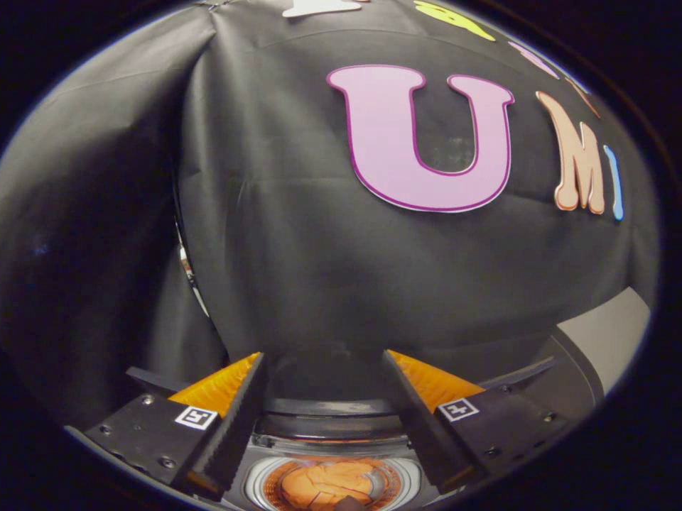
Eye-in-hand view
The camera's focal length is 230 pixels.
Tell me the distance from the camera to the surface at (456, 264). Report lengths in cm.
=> 38.7 cm
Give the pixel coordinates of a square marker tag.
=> (196, 417)
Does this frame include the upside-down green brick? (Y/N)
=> N
